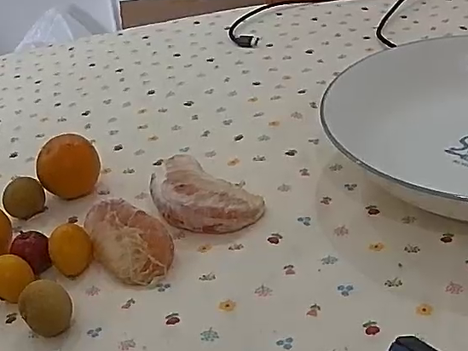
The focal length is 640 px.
With the wrist camera held in place, toward which side should the yellow-green fruit at (43, 302) be moved to centre it horizontally in the image?
Right
is the yellow-green fruit at (43, 302) less than 0.056 metres across
(Y/N)
Y
